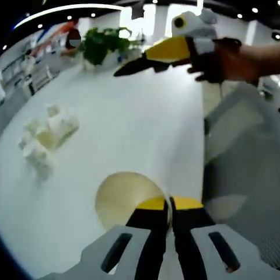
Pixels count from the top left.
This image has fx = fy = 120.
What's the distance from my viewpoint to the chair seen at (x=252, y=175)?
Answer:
0.144 m
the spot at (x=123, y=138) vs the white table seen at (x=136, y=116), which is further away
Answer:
the white table seen at (x=136, y=116)
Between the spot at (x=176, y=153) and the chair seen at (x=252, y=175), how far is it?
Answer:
0.163 m
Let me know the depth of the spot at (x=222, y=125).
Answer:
0.265 m
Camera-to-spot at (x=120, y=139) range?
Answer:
0.289 m
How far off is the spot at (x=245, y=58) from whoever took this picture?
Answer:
0.112 m
